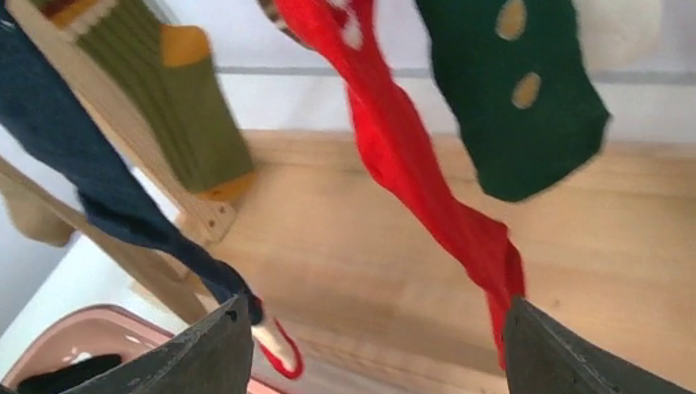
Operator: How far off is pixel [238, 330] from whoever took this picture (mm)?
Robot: About 129 millimetres from the camera.
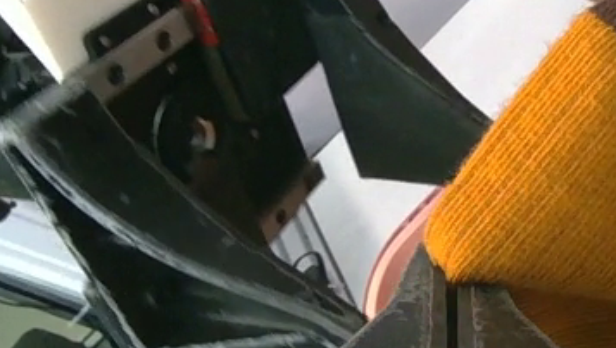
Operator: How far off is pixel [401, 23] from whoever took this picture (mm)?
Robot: About 876 millimetres from the camera.
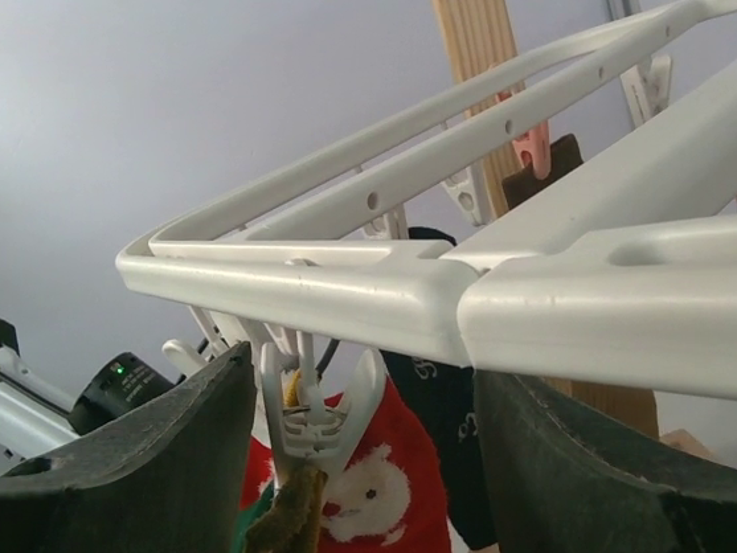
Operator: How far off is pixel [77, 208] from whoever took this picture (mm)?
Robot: About 769 millimetres from the camera.
